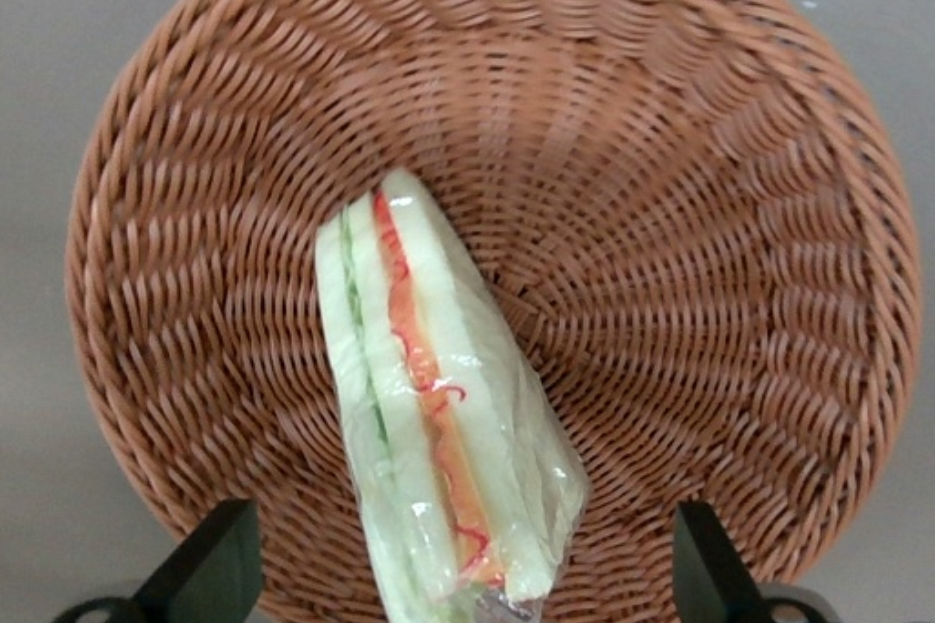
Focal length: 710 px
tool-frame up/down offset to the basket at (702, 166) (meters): up by 0.079
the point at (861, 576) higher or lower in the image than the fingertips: lower
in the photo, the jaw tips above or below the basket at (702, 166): below
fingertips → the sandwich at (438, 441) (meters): 0.044
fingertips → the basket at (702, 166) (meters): 0.156
